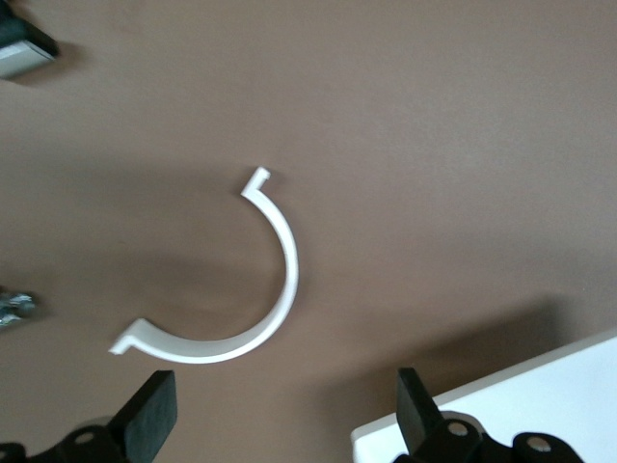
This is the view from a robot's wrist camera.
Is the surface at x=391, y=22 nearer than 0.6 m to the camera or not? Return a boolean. true
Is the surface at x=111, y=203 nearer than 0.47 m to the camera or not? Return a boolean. true
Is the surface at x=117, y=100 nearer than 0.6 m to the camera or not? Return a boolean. true
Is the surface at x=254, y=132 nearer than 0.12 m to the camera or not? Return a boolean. false
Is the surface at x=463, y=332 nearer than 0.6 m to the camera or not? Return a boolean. true
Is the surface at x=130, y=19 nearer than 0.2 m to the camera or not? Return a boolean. false
